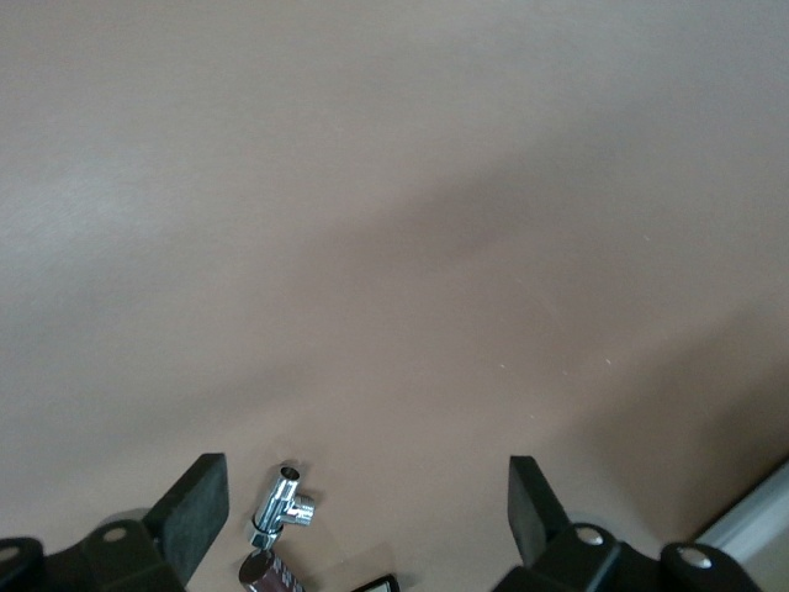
my fingertips and the chrome fitting at (284, 503): how far apart, in inches? No need to be exact.
Answer:
Close to 8 in.
